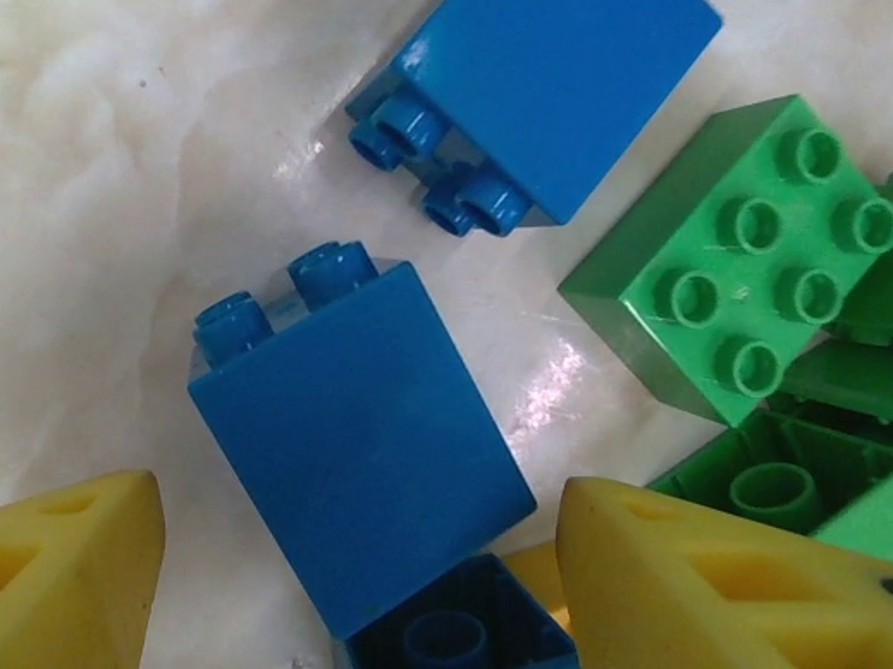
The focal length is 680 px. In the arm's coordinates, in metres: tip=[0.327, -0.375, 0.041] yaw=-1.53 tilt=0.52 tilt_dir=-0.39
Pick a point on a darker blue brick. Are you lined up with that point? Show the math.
Darker blue brick: pixel (461, 638)
Spot straight below the gripper: (360, 508)
Error right in the image ≈ 0.018 m
Error up in the image ≈ -0.024 m
Image right, in the arm's axes = (cos(yaw), sin(yaw)) = (cos(-1.53), sin(-1.53)) = (0.041, -0.999)
Image up, in the arm's axes = (-sin(yaw), cos(yaw)) = (0.999, 0.041)
Move = error right * image right + error up * image up = 0.018 * (0.041, -0.999) + (-0.024) * (0.999, 0.041) = (-0.023, -0.019) m
Target = tip + move = (0.327, -0.375) + (-0.023, -0.019) = (0.304, -0.394) m
Distance to move = sqrt((-0.023)^2 + (-0.019)^2) = 0.030 m
Lined up (within 0.02 m)? 0.030 >= 0.02, so no
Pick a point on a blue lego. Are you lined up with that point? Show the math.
Blue lego: pixel (339, 420)
Spot straight below the gripper: (360, 508)
Error right in the image ≈ -0.005 m
Error up in the image ≈ 0.014 m
Image right, in the arm's axes = (cos(yaw), sin(yaw)) = (cos(-1.53), sin(-1.53)) = (0.041, -0.999)
Image up, in the arm's axes = (-sin(yaw), cos(yaw)) = (0.999, 0.041)
Move = error right * image right + error up * image up = -0.005 * (0.041, -0.999) + 0.014 * (0.999, 0.041) = (0.014, 0.006) m
Target = tip + move = (0.327, -0.375) + (0.014, 0.006) = (0.341, -0.369) m
Distance to move = sqrt(0.014^2 + 0.006^2) = 0.015 m
Lined up (within 0.02 m)? 0.015 < 0.02, so yes
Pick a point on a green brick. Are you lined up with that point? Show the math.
Green brick: pixel (745, 257)
Spot straight below the gripper: (360, 508)
Error right in the image ≈ 0.065 m
Error up in the image ≈ 0.035 m
Image right, in the arm's axes = (cos(yaw), sin(yaw)) = (cos(-1.53), sin(-1.53)) = (0.041, -0.999)
Image up, in the arm's axes = (-sin(yaw), cos(yaw)) = (0.999, 0.041)
Move = error right * image right + error up * image up = 0.065 * (0.041, -0.999) + 0.035 * (0.999, 0.041) = (0.038, -0.064) m
Target = tip + move = (0.327, -0.375) + (0.038, -0.064) = (0.365, -0.439) m
Distance to move = sqrt(0.038^2 + (-0.064)^2) = 0.074 m
Lined up (within 0.02 m)? 0.074 >= 0.02, so no
